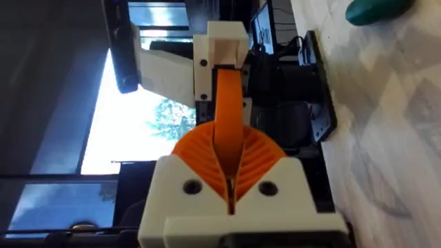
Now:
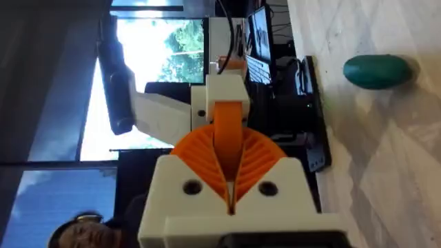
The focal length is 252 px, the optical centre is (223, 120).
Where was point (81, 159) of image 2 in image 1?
[82, 172]
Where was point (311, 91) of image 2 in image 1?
[314, 61]
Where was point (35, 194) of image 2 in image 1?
[34, 208]
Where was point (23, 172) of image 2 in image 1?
[24, 185]
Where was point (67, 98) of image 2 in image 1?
[73, 112]
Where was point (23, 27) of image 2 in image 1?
[35, 45]
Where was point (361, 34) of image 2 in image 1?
out of view
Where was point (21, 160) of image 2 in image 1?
[22, 173]
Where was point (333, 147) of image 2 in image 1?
[337, 108]
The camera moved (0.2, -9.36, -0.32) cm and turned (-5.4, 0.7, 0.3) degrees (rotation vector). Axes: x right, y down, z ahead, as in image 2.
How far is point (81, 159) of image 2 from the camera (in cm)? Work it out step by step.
Same point in image 1: (82, 172)
Lens distortion: small
With the camera's turn undone = (82, 172) rotated by (5.4, -0.7, -0.3) degrees = (80, 149)
Shift in y = 149 - 159 = -10 px
Pixels from centre = 149 - 120 = 29 px
Depth = (focal length * move down - pixels from centre * move ahead) / shift = (252 * (-9.36) - 29 * (-0.32)) / (-10) = (-2358.72 - (-9.28)) / (-10) = -2349.44 / (-10) = 234.9 cm
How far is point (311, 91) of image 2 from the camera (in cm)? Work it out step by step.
Same point in image 1: (314, 61)
Lens distortion: small
With the camera's turn undone = (314, 61) rotated by (5.4, -0.7, -0.3) degrees = (313, 35)
Shift in y = 35 - 91 = -56 px
Pixels from centre = 35 - 120 = -85 px
Depth = (focal length * move down - pixels from centre * move ahead) / shift = (252 * (-9.36) - (-85) * (-0.32)) / (-56) = (-2358.72 - 27.2) / (-56) = -2385.92 / (-56) = 42.6 cm
